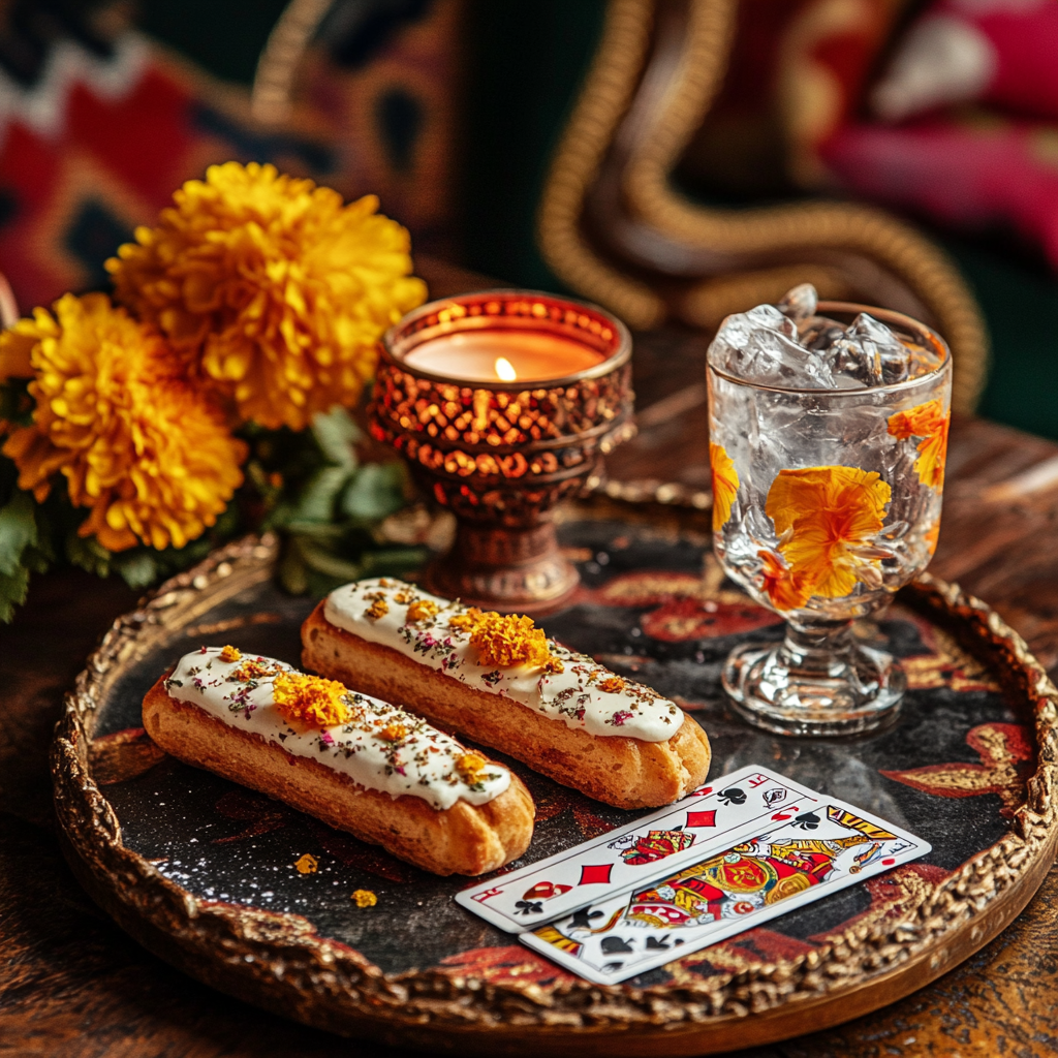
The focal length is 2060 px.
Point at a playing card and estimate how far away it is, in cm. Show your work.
Location: (725, 893)
Edge pixels: (548, 957), (900, 830)
Span in the image = sqrt((900 - 548)^2 + (957 - 830)^2) = 374 px
True span ≈ 9.3 cm
Depth = focal length * true span / span in the image = 2060 * 9.3 / 374 = 51.2 cm
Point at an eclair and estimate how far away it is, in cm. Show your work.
Location: (508, 692)
Edge pixels: (314, 610), (705, 775)
Span in the image = sqrt((705 - 314)^2 + (775 - 610)^2) = 424 px
True span ≈ 11.4 cm
Depth = focal length * true span / span in the image = 2060 * 11.4 / 424 = 55.4 cm
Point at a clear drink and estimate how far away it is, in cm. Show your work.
Location: (826, 497)
Edge pixels: (812, 733), (835, 304)
Span in the image = sqrt((835 - 812)^2 + (733 - 304)^2) = 430 px
True span ≈ 11.9 cm
Depth = focal length * true span / span in the image = 2060 * 11.9 / 430 = 57.0 cm
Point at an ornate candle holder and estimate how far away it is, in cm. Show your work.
Location: (502, 433)
Edge pixels: (499, 608), (509, 290)
Span in the image = sqrt((509 - 499)^2 + (608 - 290)^2) = 318 px
True span ≈ 9.6 cm
Depth = focal length * true span / span in the image = 2060 * 9.6 / 318 = 62.2 cm
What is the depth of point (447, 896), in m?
0.51
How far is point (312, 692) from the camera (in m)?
0.54
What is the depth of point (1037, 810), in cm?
53.7
